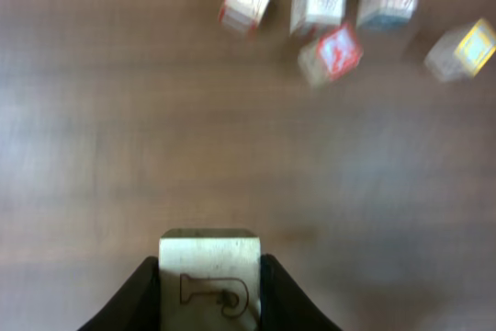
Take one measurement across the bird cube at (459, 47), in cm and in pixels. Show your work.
Real size ≈ 4.2 cm
Edges: (446, 34), (481, 68)
Size in pixels = √((481 - 446)² + (68 - 34)²) = 49 px
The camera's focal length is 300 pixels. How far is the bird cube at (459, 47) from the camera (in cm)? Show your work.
Distance = focal length · real size / size in pixels = 300 · 4.2 / 49 = 25.7 cm
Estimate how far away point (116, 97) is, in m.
0.239
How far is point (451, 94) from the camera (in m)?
0.282
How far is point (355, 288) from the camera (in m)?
0.285
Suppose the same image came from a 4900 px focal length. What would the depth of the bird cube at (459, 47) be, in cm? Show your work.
Distance = focal length · real size / size in pixels = 4900 · 4.2 / 49 = 420.0 cm
